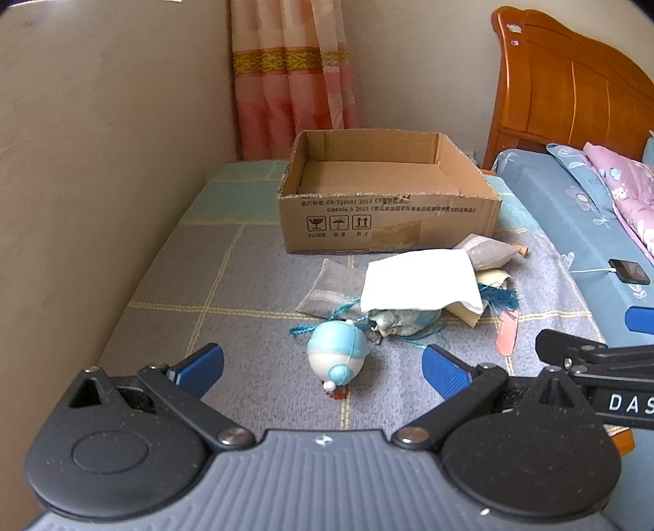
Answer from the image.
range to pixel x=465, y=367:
10.3 cm
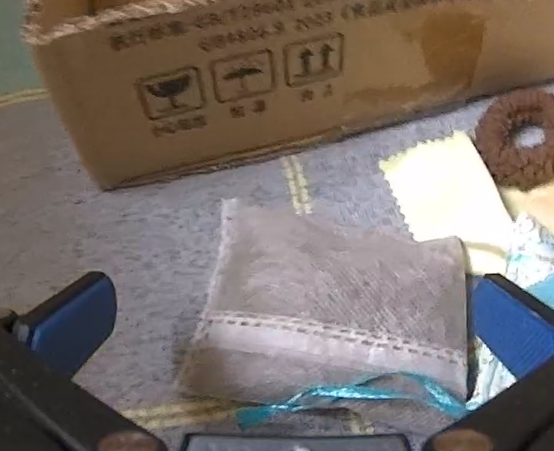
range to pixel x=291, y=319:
16.8 cm
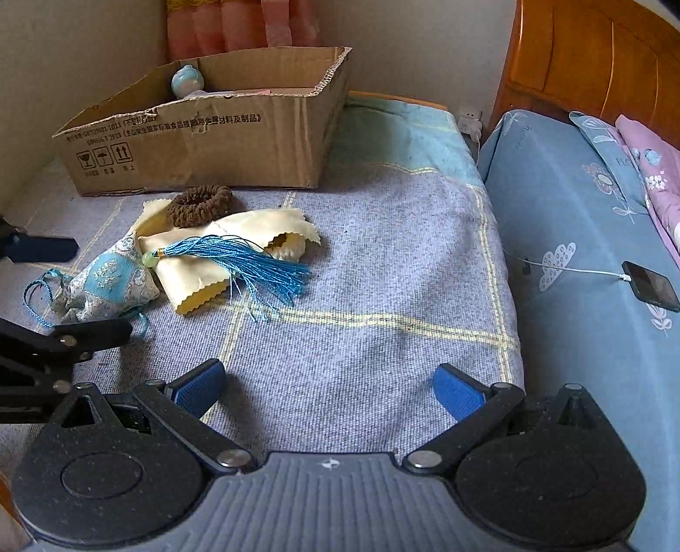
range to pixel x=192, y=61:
35.3 cm
